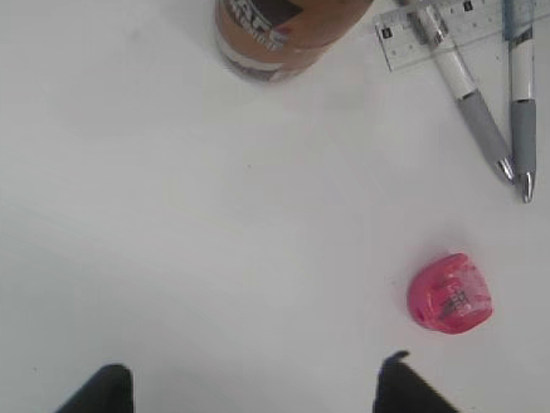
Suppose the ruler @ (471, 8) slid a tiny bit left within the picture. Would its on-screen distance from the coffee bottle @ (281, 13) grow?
no
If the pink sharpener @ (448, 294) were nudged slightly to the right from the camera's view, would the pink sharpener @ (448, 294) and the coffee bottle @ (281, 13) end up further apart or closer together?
further apart
